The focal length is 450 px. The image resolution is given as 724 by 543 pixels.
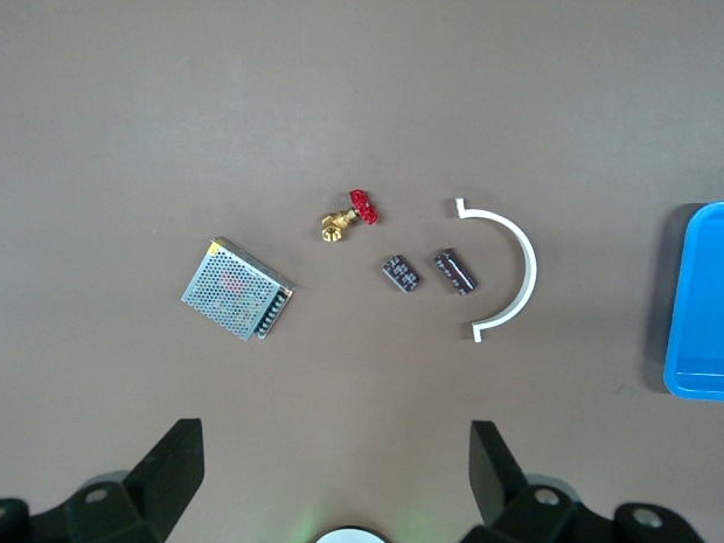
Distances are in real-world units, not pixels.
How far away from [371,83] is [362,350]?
1.211 feet

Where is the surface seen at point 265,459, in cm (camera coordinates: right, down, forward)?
(-15.2, 29.8, 71.2)

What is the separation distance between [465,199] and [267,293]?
299 mm

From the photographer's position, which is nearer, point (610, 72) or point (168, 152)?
point (610, 72)

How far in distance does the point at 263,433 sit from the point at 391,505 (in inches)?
9.12

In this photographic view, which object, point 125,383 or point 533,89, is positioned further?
point 125,383

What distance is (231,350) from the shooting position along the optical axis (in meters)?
0.68

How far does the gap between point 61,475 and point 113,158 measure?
1.763ft

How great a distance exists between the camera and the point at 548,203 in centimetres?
60.0

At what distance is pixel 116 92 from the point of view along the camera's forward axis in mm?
622

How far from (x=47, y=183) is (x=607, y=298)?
0.81m

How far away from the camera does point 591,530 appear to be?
9.9 centimetres

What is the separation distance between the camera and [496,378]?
2.141ft

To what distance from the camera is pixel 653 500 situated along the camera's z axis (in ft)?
2.19

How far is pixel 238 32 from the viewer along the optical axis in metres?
0.59

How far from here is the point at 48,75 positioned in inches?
24.63

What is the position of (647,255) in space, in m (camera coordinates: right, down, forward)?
(0.384, -0.022, 0.601)

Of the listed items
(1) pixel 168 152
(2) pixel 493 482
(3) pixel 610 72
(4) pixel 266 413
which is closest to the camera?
(2) pixel 493 482

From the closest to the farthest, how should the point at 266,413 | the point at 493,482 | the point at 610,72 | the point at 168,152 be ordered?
the point at 493,482 < the point at 610,72 < the point at 168,152 < the point at 266,413

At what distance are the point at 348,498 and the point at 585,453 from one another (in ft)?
1.21

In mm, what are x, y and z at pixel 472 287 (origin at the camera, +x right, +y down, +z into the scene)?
(148, 22, 605)

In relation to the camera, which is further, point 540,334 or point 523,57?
point 540,334

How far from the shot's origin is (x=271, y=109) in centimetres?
60.8
